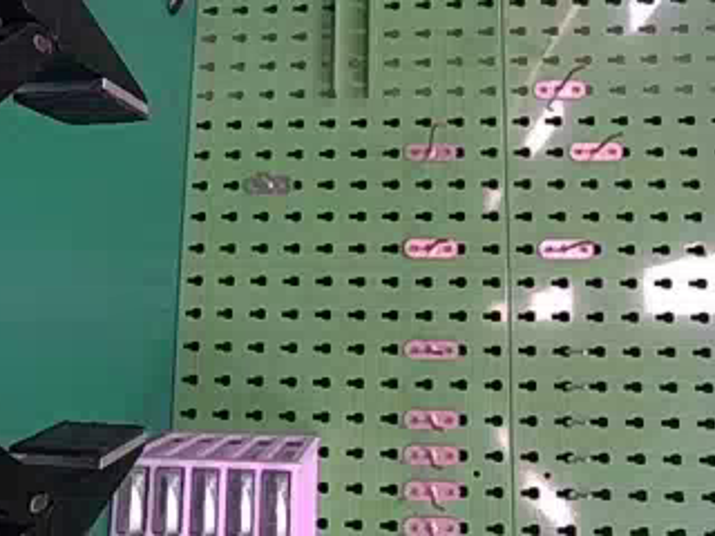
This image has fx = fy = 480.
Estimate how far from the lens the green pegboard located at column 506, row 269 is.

It's about 70.9 centimetres away.

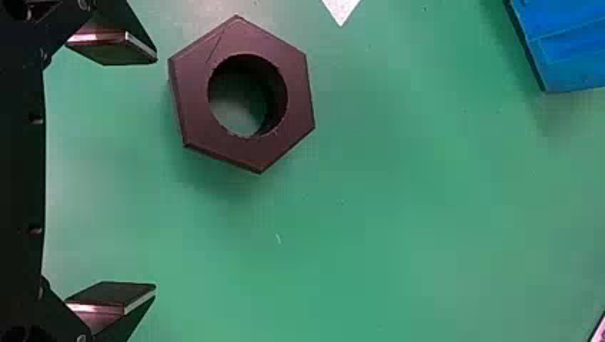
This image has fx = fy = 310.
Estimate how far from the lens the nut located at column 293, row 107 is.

It's about 20.6 centimetres away.

